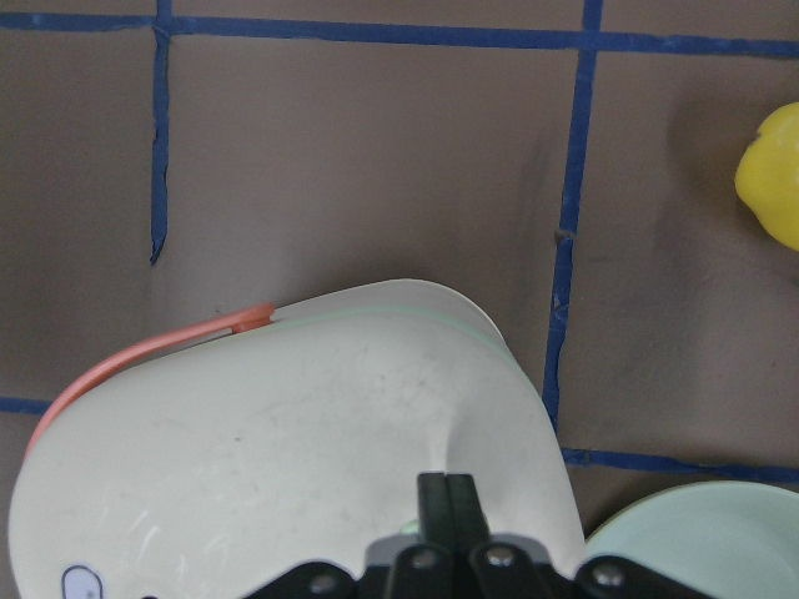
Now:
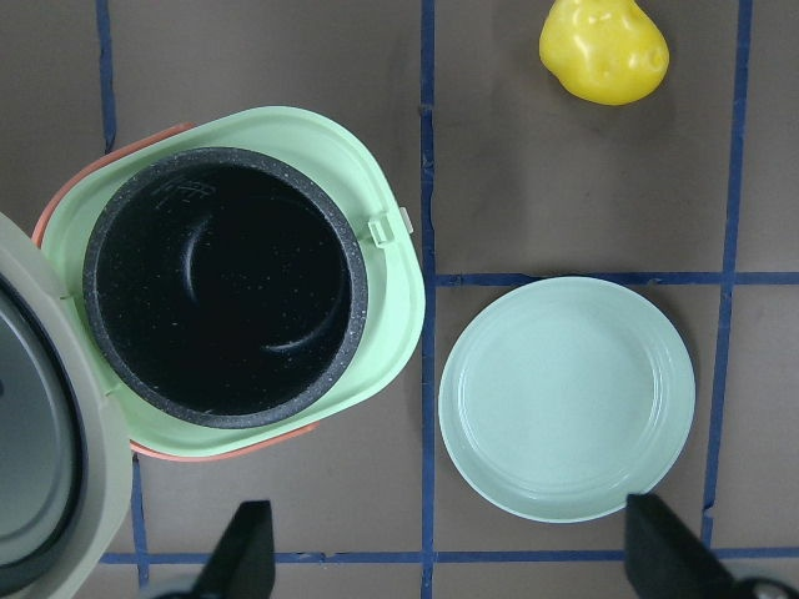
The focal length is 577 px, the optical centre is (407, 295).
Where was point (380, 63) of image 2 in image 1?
[510, 173]
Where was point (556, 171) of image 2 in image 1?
[733, 330]
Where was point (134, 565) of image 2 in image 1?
out of view
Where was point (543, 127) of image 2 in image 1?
[722, 273]
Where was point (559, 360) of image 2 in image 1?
[712, 573]
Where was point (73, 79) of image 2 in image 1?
[118, 166]
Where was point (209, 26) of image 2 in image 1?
[292, 113]
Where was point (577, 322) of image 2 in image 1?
[742, 530]
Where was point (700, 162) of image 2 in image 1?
out of view
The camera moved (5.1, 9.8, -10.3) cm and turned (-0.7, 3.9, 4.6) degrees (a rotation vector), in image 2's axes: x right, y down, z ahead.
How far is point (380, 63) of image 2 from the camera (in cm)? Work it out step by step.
In image 1: (510, 173)
Lens distortion: small
Corrected for the turn = (510, 173) rotated by (0.7, -3.9, -4.6) degrees = (460, 161)
Shift in y = 161 - 63 = 98 px
Pixels from centre = 161 - 295 = -134 px
Depth = (focal length * move down - pixels from centre * move ahead) / shift = (577 * 9.8 - (-134) * (-10.3)) / 98 = (5654.6 - 1380.2) / 98 = 4274.4 / 98 = 43.6 cm
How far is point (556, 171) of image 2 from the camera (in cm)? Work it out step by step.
In image 1: (733, 330)
Lens distortion: small
Corrected for the turn = (733, 330) rotated by (0.7, -3.9, -4.6) degrees = (684, 298)
Shift in x = 684 - 556 = 128 px
Pixels from centre = 684 - 407 = 277 px
Depth = (focal length * move right - pixels from centre * move ahead) / shift = (577 * 5.1 - 277 * (-10.3)) / 128 = (2942.7 - (-2853.1)) / 128 = 5795.8 / 128 = 45.3 cm
